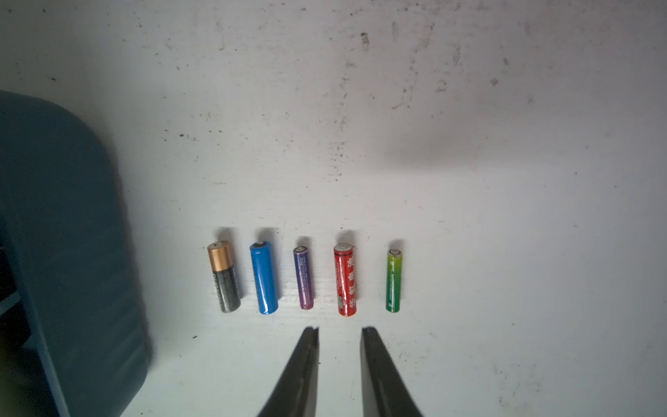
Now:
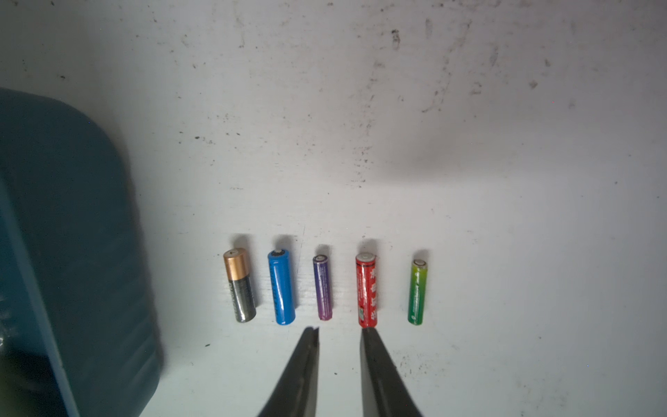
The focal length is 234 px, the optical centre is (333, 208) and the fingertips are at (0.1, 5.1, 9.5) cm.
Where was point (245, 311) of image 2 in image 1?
[229, 302]
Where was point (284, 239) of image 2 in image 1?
[266, 232]
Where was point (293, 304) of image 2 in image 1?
[276, 294]
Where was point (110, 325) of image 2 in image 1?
[97, 315]
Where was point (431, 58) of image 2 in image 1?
[399, 58]
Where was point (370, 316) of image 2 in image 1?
[349, 304]
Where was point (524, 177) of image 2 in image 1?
[490, 169]
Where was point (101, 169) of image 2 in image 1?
[89, 165]
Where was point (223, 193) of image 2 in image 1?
[207, 188]
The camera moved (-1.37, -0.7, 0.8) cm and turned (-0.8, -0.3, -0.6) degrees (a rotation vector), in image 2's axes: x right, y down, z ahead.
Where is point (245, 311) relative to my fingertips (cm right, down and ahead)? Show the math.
In image 1: (229, 302)
Lens distortion: small
Corrected for the turn = (229, 302) rotated by (0.8, 0.3, 0.6) degrees = (230, 297)
Disparity in x = 230 - 245 = -15 px
Pixels from centre = 230 - 333 = -103 px
Depth = (focal length * move right - pixels from centre * move ahead) / disparity = (234 * (-1.37) - (-103) * 0.8) / (-15) = (-320.58 - (-82.4)) / (-15) = -238.18 / (-15) = 15.9 cm
Right of the camera ≈ -6.0 cm
Down from the camera ≈ 6.6 cm
From the fingertips = (right, down, depth) - fingertips = (-6.0, 6.6, 15.9) - (0.1, 5.1, 9.5) = (-6.1, 1.5, 6.4) cm
Between the fingers? no
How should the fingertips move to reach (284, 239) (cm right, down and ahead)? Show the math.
In image 1: (266, 232)
Lens distortion: small
Corrected for the turn = (266, 232) rotated by (0.8, 0.3, 0.6) degrees = (267, 228)
Disparity in x = 267 - 284 = -17 px
Pixels from centre = 267 - 333 = -66 px
Depth = (focal length * move right - pixels from centre * move ahead) / disparity = (234 * (-1.37) - (-66) * 0.8) / (-17) = (-320.58 - (-52.8)) / (-17) = -267.78 / (-17) = 15.8 cm
Right of the camera = (x - centre x) * depth / focal length = (284 - 333) * 15.8 / 234 = -3.3 cm
Down from the camera = (y - centre y) * depth / focal length = (239 - 208) * 15.8 / 234 = 2.1 cm
From the fingertips = (right, down, depth) - fingertips = (-3.3, 2.1, 15.8) - (0.1, 5.1, 9.5) = (-3.4, -3.0, 6.3) cm
Between the fingers? no
